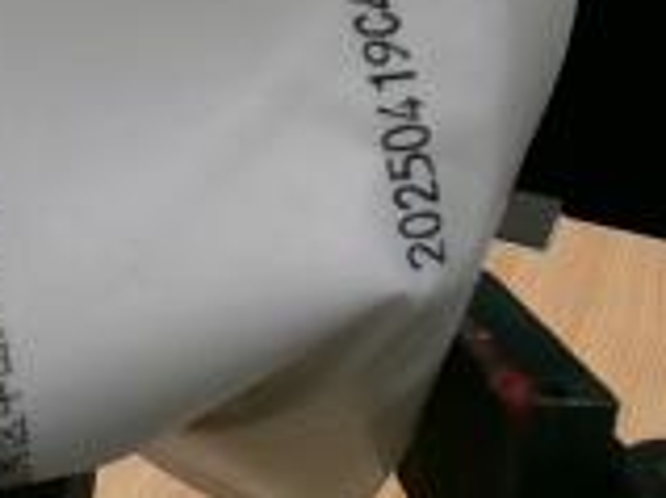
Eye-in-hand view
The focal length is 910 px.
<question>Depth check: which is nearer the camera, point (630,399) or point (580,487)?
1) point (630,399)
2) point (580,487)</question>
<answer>2</answer>
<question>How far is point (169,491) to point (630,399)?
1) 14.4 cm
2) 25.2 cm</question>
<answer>1</answer>
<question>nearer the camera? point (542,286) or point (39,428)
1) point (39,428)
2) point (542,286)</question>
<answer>1</answer>
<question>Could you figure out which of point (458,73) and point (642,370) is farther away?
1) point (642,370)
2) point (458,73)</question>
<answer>1</answer>
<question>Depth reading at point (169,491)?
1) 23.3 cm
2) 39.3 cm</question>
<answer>1</answer>
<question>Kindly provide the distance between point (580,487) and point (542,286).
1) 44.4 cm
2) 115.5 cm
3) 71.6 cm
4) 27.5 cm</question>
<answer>4</answer>
